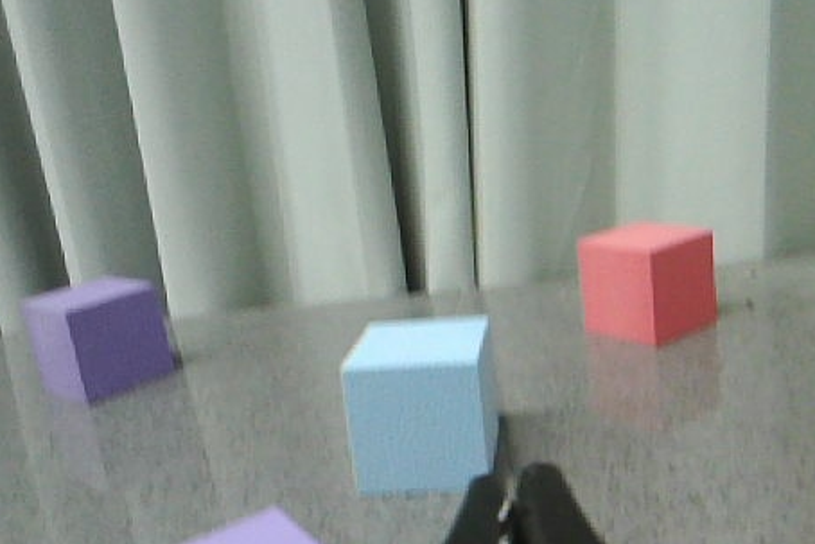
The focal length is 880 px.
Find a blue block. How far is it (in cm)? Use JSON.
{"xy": [419, 388], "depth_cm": 37.9}
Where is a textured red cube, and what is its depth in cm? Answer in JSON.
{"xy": [647, 272], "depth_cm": 52.6}
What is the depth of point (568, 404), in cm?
46.8
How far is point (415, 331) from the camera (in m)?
0.421
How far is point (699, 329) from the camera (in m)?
0.560
